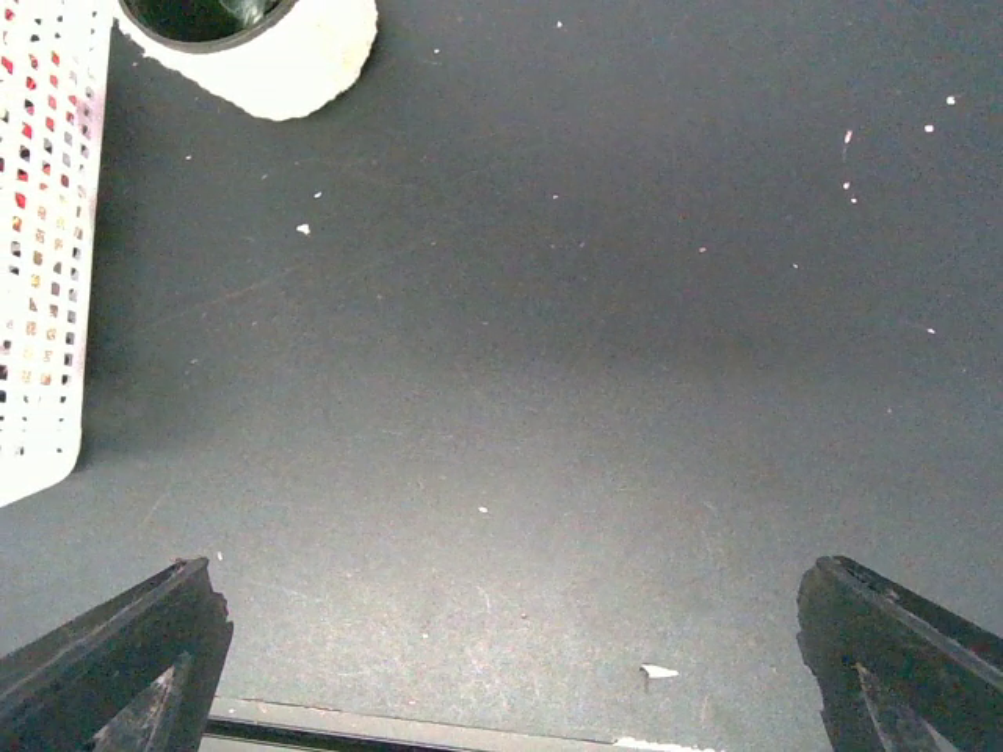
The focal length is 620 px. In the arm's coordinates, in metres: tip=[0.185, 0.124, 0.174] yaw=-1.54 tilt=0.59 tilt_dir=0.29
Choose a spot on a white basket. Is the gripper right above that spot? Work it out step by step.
White basket: at (54, 74)
Spot straight below the gripper: (578, 503)
Error right in the image ≈ -0.248 m
Error up in the image ≈ 0.204 m
Image right, in the arm's axes = (cos(yaw), sin(yaw)) = (cos(-1.54), sin(-1.54)) = (0.031, -1.000)
Image up, in the arm's axes = (-sin(yaw), cos(yaw)) = (1.000, 0.031)
Move = error right · image right + error up · image up = -0.248 · (0.031, -1.000) + 0.204 · (1.000, 0.031) = (0.196, 0.254) m
New position = tip + move = (0.185, 0.124) + (0.196, 0.254) = (0.381, 0.378) m
Length of the move = √(0.196² + 0.254²) = 0.321 m
Lined up (within 0.02 m)? 0.321 ≥ 0.02, so no
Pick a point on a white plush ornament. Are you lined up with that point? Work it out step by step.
White plush ornament: at (279, 69)
Spot straight below the gripper: (578, 503)
Error right in the image ≈ -0.120 m
Error up in the image ≈ 0.183 m
Image right, in the arm's axes = (cos(yaw), sin(yaw)) = (cos(-1.54), sin(-1.54)) = (0.031, -1.000)
Image up, in the arm's axes = (-sin(yaw), cos(yaw)) = (1.000, 0.031)
Move = error right · image right + error up · image up = -0.120 · (0.031, -1.000) + 0.183 · (1.000, 0.031) = (0.179, 0.126) m
New position = tip + move = (0.185, 0.124) + (0.179, 0.126) = (0.364, 0.250) m
Length of the move = √(0.179² + 0.126²) = 0.219 m
Lined up (within 0.02 m)? 0.219 ≥ 0.02, so no
